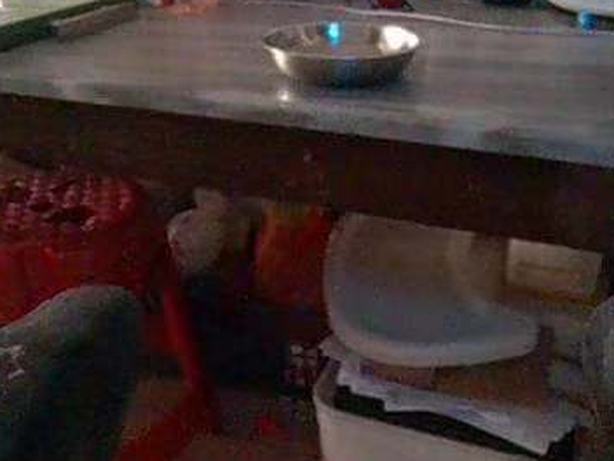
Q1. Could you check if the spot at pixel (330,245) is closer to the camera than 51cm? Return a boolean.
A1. False

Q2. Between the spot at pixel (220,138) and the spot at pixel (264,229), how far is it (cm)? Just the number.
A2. 60.9

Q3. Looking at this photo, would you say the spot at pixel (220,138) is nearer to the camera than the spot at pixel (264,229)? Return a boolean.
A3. True

